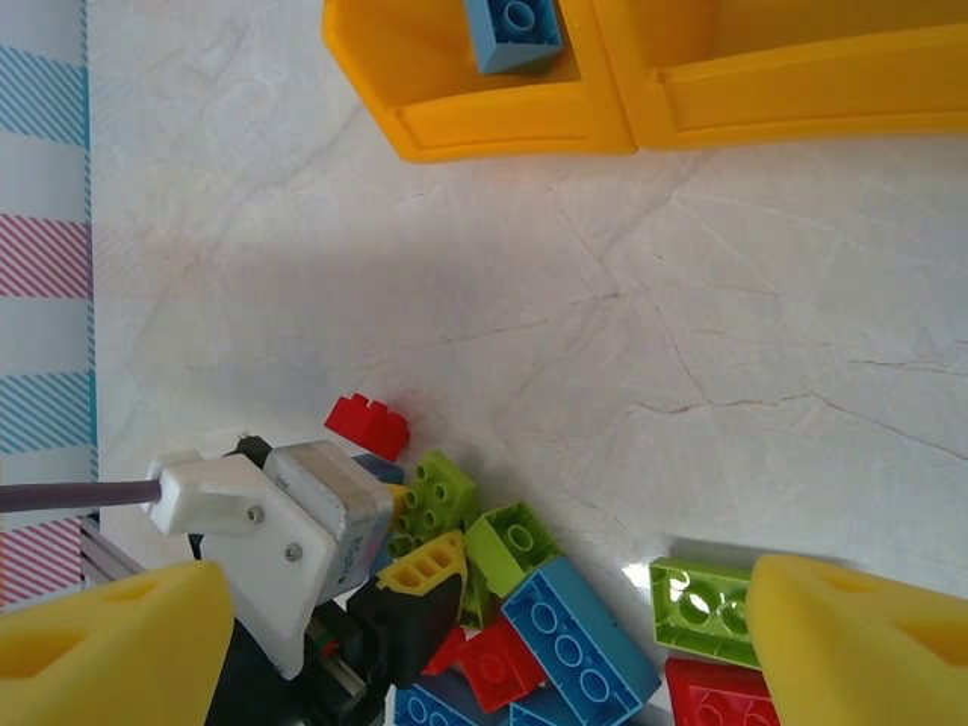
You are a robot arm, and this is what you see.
Question: Taking max over x of the image's centre point and the orange bin at (657, 74), which would be picked, the centre or the object?
Answer: the object

Question: Would someone who claims the orange bin at (657, 74) lies left of the image centre be mistaken?
Answer: yes

